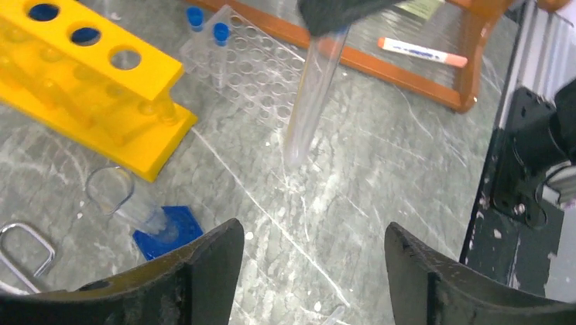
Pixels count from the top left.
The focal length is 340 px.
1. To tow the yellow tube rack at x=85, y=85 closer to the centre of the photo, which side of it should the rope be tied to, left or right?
Right.
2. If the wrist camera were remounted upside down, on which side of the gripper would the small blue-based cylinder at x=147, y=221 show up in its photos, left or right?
Right.
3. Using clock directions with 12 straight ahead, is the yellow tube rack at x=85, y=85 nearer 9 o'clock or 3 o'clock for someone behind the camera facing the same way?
9 o'clock.
